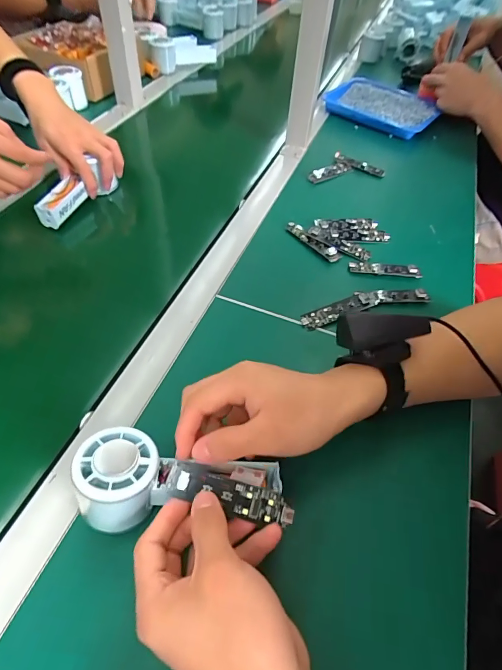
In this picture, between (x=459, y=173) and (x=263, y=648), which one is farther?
(x=459, y=173)

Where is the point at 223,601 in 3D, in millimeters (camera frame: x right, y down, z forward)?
(-14, 138, 200)

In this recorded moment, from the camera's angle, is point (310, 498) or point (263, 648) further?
point (310, 498)

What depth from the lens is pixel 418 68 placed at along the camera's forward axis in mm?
920

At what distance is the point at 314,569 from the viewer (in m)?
0.315

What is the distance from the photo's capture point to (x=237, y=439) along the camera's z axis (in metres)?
0.271

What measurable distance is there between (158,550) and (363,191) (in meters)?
0.604

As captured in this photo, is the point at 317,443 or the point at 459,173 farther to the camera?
the point at 459,173

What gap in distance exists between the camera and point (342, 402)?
0.287m

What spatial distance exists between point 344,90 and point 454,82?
0.726 feet

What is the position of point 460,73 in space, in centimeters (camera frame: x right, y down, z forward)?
(42.1, -52.7, 77.6)

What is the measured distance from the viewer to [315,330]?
43.9 cm

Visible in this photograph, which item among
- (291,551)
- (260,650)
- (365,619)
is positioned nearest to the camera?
(260,650)

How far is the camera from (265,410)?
272mm

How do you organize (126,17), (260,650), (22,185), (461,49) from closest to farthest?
(260,650) < (22,185) < (126,17) < (461,49)

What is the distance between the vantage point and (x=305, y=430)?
0.279 m

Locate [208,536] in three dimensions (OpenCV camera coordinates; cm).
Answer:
(-2.6, 12.3, 23.4)

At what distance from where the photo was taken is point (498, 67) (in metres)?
0.790

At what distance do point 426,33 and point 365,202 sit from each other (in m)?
0.969

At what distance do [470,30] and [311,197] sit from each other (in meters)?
0.555

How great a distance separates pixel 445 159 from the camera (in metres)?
0.723

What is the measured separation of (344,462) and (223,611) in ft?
0.616

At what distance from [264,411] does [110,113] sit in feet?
2.403
